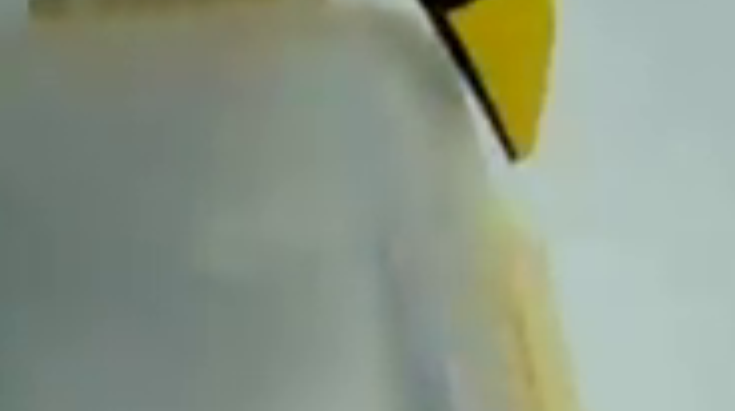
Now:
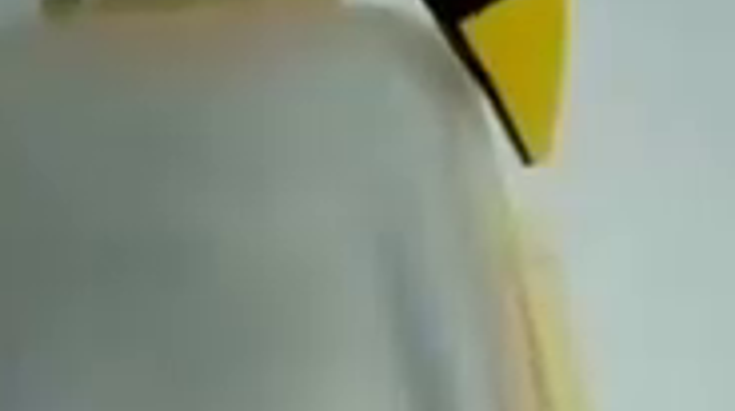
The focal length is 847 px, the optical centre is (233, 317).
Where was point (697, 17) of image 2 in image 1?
out of view
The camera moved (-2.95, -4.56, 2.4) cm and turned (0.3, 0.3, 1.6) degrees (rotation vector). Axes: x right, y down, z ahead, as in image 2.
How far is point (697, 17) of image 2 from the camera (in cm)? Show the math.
Match in image 1: out of view, so can't triangulate
Depth by eye ≈ 26.5 cm
